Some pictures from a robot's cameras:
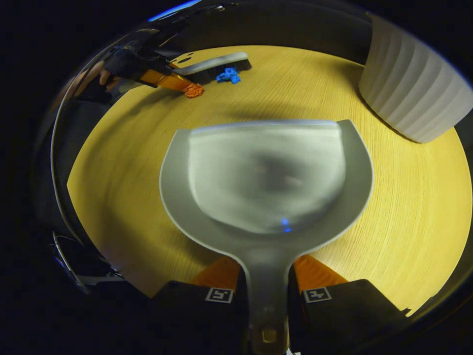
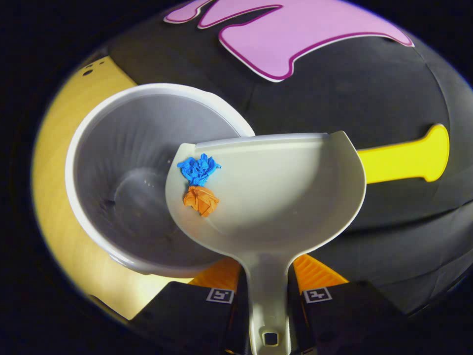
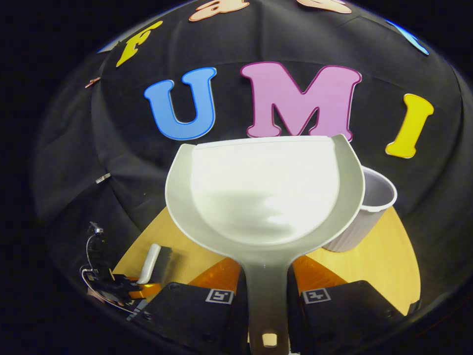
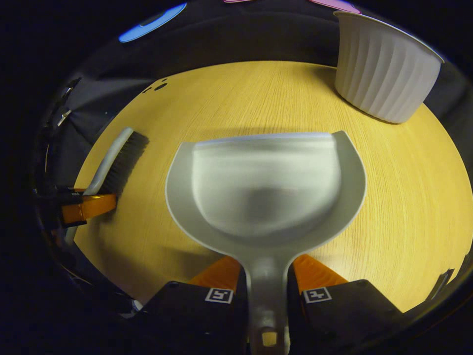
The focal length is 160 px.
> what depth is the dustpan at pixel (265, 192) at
16.1 centimetres
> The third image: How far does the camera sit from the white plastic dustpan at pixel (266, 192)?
15.9 centimetres
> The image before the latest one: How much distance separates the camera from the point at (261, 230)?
14.5 centimetres
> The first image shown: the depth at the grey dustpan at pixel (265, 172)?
16.0 centimetres
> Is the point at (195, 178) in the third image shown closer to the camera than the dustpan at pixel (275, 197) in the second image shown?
no
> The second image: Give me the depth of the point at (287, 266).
9.1 centimetres
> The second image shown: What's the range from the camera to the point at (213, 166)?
17.8 centimetres
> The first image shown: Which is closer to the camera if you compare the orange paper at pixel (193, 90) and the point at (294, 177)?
the point at (294, 177)
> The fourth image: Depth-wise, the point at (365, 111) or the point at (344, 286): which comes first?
the point at (344, 286)
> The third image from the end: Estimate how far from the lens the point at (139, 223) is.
21.8 centimetres
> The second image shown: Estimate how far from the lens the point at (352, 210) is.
10.2 centimetres
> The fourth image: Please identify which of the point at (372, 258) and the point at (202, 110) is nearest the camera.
the point at (372, 258)
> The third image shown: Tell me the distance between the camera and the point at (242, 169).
17.4 centimetres
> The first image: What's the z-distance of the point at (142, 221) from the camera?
19.1 centimetres
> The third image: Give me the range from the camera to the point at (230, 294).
6.3 centimetres
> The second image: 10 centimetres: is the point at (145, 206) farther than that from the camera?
yes
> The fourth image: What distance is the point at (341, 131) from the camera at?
14.3 centimetres
